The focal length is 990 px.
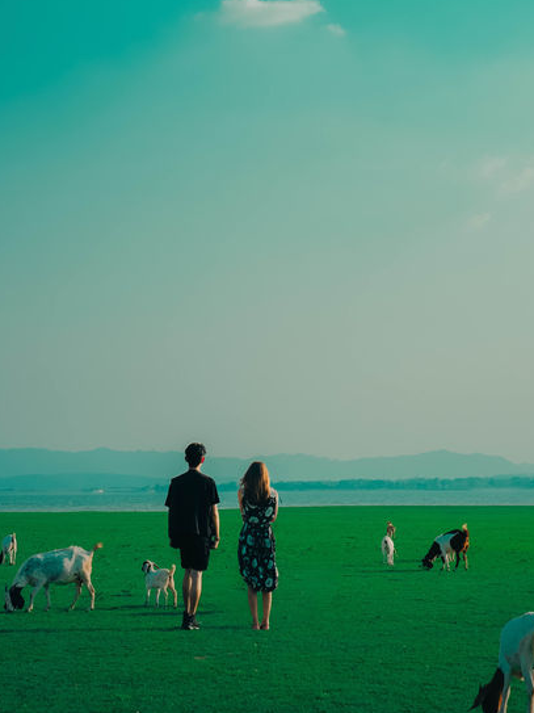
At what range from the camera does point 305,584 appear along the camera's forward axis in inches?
847

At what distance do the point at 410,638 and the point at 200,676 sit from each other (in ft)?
12.2

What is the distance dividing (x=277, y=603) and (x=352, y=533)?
28.2 meters

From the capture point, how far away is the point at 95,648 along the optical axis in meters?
13.2

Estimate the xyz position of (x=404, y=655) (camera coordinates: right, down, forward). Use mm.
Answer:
(1673, 3659, 12393)

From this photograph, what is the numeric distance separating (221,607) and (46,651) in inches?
219

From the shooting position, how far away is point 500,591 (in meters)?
20.0

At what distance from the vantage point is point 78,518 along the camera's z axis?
225 ft

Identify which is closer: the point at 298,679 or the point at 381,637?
the point at 298,679

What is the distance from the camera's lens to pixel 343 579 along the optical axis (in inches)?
901

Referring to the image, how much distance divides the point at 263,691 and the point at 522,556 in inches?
876

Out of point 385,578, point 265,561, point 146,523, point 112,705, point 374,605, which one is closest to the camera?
point 112,705

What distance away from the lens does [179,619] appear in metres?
16.4

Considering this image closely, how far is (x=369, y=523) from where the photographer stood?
5881cm

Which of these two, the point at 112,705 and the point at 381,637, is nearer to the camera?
the point at 112,705

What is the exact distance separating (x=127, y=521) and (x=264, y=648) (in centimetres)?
4893

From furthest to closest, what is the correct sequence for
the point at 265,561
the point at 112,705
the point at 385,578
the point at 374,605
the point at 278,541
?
the point at 278,541 > the point at 385,578 > the point at 374,605 > the point at 265,561 > the point at 112,705

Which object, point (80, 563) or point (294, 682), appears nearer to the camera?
point (294, 682)

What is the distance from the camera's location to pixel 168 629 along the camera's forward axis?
1508 centimetres

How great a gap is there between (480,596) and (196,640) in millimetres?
7163

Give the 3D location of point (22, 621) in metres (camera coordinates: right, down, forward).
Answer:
(-3.94, 4.27, 15.95)

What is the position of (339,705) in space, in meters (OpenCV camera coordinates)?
(0.68, 3.36, 9.74)

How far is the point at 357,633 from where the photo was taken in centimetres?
1421
